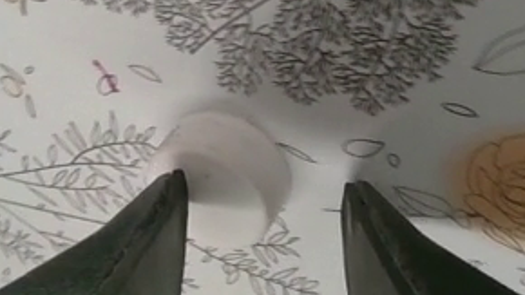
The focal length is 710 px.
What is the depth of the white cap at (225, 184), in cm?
16.1
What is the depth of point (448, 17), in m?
0.118
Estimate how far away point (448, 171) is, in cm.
13.7
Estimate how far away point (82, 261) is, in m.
0.097
